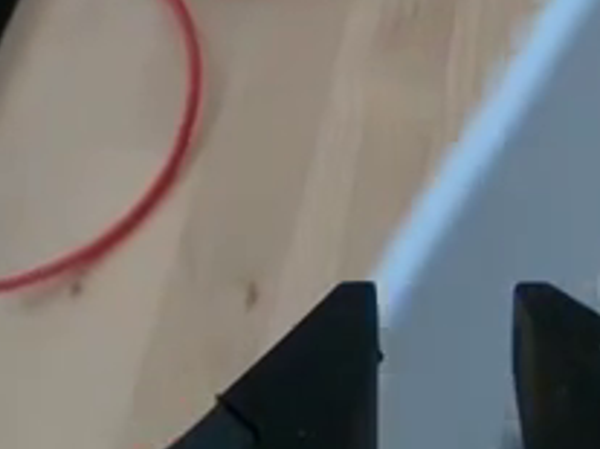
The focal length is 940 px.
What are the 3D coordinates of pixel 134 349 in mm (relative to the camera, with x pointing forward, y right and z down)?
(323, -55, 41)

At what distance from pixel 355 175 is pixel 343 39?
0.060 meters

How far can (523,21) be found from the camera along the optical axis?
31.9 cm

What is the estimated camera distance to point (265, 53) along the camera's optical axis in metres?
0.360

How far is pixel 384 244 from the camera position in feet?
0.993

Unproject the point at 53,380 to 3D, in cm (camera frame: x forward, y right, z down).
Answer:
(33.0, -8.3, 5.2)

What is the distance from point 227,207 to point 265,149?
0.082 ft

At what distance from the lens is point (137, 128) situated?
36.7cm

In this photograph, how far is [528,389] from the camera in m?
0.098

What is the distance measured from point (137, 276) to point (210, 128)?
0.200 feet

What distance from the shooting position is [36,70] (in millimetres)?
406

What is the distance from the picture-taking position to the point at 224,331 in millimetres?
312

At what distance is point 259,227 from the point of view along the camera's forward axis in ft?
1.065

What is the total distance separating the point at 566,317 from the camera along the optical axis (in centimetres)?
9.3

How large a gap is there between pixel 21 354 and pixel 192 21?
145 millimetres

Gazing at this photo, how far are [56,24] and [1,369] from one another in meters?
0.156

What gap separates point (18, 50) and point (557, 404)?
37.3 centimetres

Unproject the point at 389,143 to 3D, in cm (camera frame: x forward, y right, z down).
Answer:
(31.9, 3.1, -2.8)
